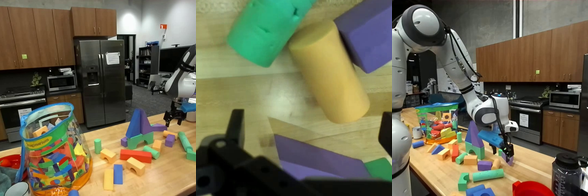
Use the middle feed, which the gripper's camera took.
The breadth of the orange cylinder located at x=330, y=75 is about four centimetres.
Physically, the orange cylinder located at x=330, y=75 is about eight centimetres in length.
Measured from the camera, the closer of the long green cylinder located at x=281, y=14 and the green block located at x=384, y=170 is the long green cylinder.
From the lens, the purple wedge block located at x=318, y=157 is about twenty-three centimetres away.
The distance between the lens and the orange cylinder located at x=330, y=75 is eighteen centimetres.
